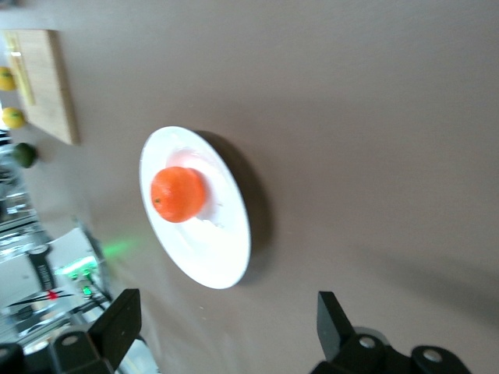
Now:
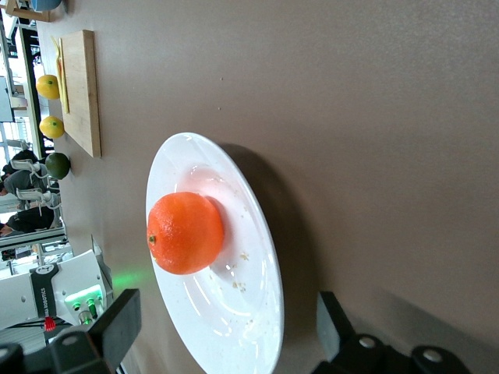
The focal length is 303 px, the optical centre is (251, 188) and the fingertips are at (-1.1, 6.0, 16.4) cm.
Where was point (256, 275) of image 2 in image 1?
[229, 215]
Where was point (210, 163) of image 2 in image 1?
[190, 145]
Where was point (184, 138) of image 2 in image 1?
[170, 130]
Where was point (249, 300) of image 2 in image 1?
[226, 232]
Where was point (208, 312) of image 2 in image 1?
[198, 246]
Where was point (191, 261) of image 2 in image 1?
[186, 212]
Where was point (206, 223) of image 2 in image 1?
[192, 186]
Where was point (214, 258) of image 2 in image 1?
[200, 208]
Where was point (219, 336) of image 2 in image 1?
[208, 259]
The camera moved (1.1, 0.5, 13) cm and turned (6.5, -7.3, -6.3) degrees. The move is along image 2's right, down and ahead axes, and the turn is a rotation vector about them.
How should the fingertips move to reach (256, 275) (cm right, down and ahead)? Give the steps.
Same point in image 1: (229, 215)
Lens distortion: small, but the point shifts too little to triangulate reliably
Estimated depth ~ 23.9 cm
Right of the camera = (x - centre x) * depth / focal length = (256 - 251) * 23.9 / 303 = 0.4 cm
Down from the camera = (y - centre y) * depth / focal length = (275 - 188) * 23.9 / 303 = 6.9 cm
From the fingertips = (right, down, depth) - fingertips = (0.4, 6.9, 23.9) - (-1.1, 6.0, 16.4) = (1.5, 0.9, 7.5) cm
Between the fingers? no
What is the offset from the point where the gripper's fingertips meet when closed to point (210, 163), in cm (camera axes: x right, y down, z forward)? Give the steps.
Same point in image 1: (190, 145)
Lens distortion: small
Corrected for the turn = (190, 145) rotated by (-6.5, 7.3, 6.3) degrees = (233, 176)
Parallax in x = 233 - 210 = 23 px
Pixels from centre = 233 - 251 = -18 px
Depth = (focal length * move right - pixels from centre * move ahead) / parallax = (303 * 1.1 - (-18) * 13) / 23 = (333.3 - (-234)) / 23 = 567.3 / 23 = 24.7 cm
Right of the camera = (x - centre x) * depth / focal length = (210 - 251) * 24.7 / 303 = -3.3 cm
Down from the camera = (y - centre y) * depth / focal length = (163 - 188) * 24.7 / 303 = -2.0 cm
From the fingertips = (right, down, depth) - fingertips = (-3.3, -2.0, 24.7) - (-1.1, 6.0, 16.4) = (-2.2, -8.0, 8.3) cm
Between the fingers? no
